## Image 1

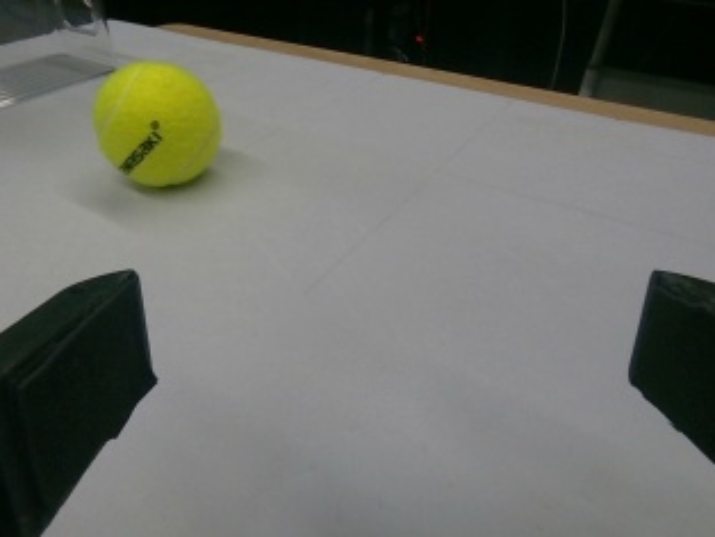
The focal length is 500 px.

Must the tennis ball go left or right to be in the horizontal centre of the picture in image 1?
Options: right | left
right
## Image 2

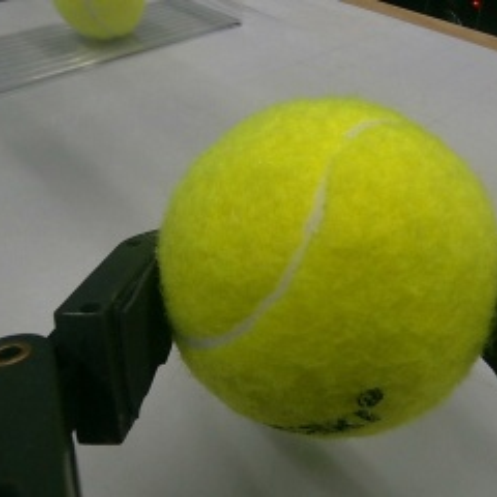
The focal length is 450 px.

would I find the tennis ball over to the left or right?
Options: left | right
right
